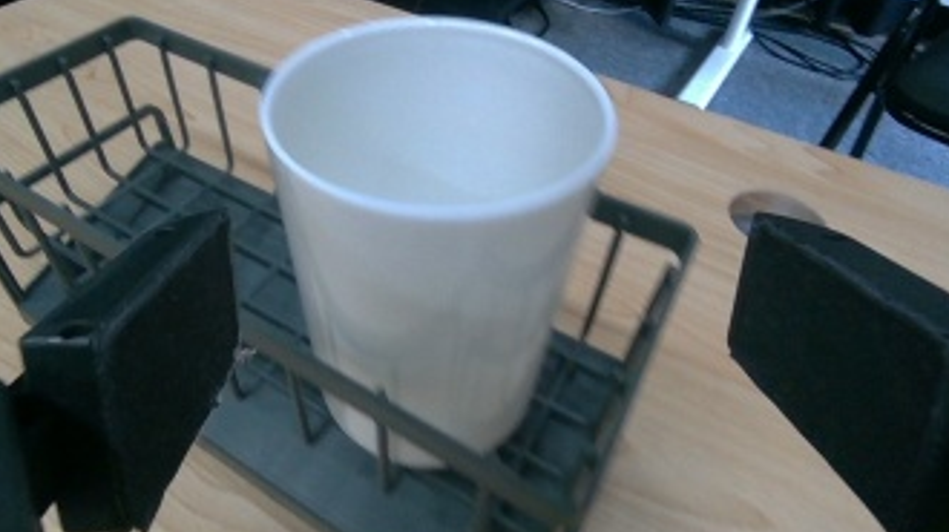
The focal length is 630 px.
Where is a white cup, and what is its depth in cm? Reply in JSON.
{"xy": [441, 219], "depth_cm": 10.9}
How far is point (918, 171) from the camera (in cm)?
134.8
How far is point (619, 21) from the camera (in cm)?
181.8
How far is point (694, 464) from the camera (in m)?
0.23
